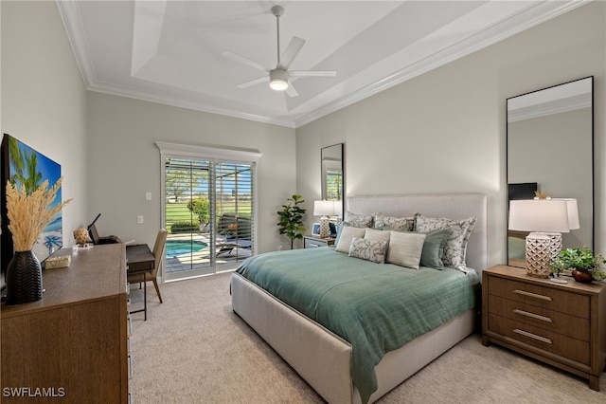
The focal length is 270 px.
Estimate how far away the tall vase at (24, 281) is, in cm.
103.3
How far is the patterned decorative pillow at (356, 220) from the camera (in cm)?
358.9
